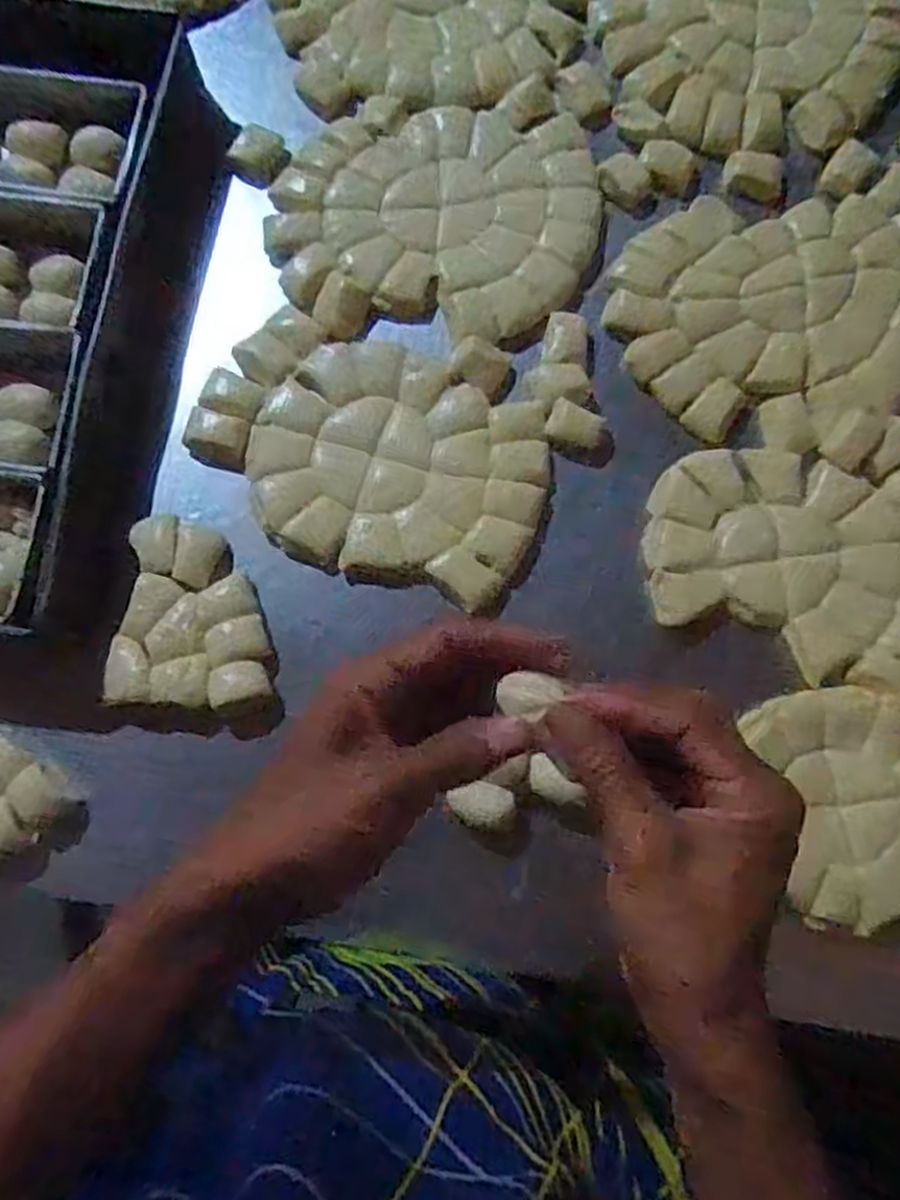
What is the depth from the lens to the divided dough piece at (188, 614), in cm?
51.6
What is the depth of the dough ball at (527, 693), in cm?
31.9
